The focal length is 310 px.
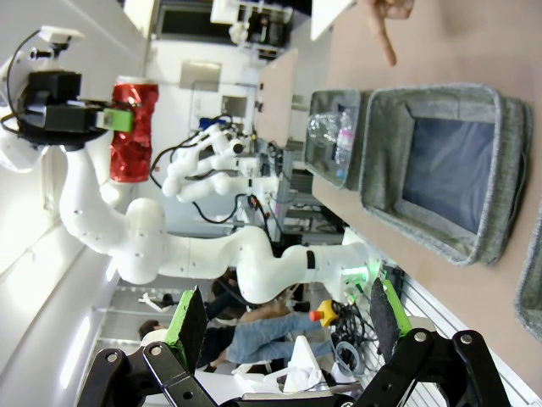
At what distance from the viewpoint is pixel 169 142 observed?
17.612 ft

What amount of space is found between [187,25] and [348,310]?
6.224 meters

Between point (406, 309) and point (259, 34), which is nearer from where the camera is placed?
point (406, 309)

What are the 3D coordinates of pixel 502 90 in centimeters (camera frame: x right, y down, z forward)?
(32.1, -16.5, 31.6)

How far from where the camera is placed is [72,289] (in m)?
2.621

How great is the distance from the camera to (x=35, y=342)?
1816 millimetres

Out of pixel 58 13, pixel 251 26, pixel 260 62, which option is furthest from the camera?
pixel 260 62

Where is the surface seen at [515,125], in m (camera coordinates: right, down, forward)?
(0.278, -0.097, 0.261)

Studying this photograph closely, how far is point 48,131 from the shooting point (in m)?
0.293

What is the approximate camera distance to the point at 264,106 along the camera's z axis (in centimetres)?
239.7

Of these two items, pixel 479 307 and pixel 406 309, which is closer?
pixel 479 307

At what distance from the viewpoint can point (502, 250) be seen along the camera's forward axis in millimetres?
318

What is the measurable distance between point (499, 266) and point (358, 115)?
1.281ft

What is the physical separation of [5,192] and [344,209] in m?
2.148

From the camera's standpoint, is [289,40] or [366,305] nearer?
[366,305]

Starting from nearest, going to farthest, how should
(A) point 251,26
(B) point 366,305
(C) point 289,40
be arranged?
1. (B) point 366,305
2. (C) point 289,40
3. (A) point 251,26

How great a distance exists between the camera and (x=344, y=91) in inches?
26.04

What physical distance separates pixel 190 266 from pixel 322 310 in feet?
1.744

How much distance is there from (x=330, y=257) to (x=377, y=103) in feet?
1.666

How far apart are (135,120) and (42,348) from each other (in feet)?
8.713

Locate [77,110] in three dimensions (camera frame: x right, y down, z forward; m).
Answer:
(-0.206, -0.108, 0.277)

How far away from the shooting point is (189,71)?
5.326m

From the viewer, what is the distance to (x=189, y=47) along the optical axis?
530.4 centimetres
